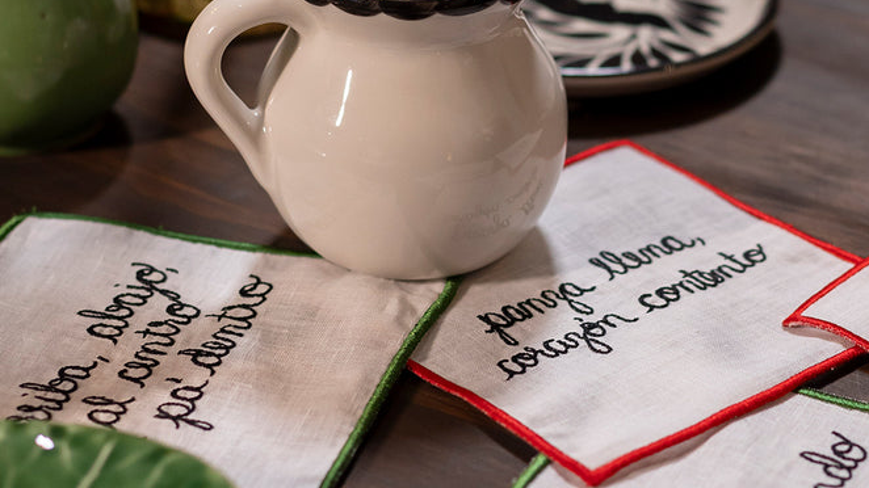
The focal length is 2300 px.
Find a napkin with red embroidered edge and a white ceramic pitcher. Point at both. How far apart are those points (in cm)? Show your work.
Napkin with red embroidered edge: pixel (633, 315), depth ≈ 70.0 cm
White ceramic pitcher: pixel (395, 84), depth ≈ 68.0 cm
Gap across the image ≈ 9.9 cm
Depth gap = 70.0 − 68.0 = 2.0 cm
Total distance = √(gap across the image² + depth gap²) = √(9.9² + 2.0²) = 10.1 cm
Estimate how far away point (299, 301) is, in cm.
69.7
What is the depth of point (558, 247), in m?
0.72
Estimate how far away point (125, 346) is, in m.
0.68
